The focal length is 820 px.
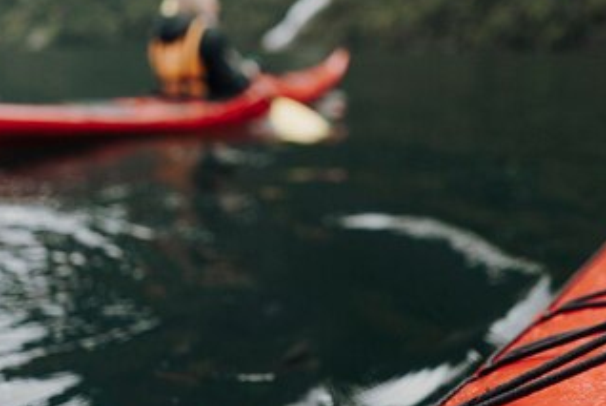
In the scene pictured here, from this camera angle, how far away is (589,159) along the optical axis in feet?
30.1

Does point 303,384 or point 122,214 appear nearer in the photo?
point 303,384

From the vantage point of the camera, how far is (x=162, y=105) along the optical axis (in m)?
10.2

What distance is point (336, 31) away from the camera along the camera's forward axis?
63236mm

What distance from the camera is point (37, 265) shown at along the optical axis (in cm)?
529

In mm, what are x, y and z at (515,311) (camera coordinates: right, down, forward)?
(1207, 612, 4659)

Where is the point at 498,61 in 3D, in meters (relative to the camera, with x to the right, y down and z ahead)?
(7.17, -5.17, 29.36)

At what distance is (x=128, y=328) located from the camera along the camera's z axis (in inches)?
173

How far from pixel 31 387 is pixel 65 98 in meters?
15.4

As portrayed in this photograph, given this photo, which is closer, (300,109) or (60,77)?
(300,109)

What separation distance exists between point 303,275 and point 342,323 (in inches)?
35.5

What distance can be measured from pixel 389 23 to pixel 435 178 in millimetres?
50894

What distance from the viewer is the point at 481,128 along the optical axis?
11793 millimetres

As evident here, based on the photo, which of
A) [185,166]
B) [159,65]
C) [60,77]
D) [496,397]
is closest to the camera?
[496,397]

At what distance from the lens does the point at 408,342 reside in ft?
14.0

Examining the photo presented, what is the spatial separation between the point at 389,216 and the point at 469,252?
1129mm

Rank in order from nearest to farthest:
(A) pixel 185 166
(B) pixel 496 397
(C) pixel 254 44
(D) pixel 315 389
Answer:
1. (B) pixel 496 397
2. (D) pixel 315 389
3. (A) pixel 185 166
4. (C) pixel 254 44

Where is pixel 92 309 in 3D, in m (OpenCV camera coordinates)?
(-1.16, 0.58, 4.62)

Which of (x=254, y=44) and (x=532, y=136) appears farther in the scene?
(x=254, y=44)

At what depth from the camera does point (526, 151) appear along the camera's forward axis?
9750 millimetres

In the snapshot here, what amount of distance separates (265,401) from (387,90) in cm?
1557

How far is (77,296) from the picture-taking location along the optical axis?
189 inches

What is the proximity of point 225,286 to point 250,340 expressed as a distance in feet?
2.90
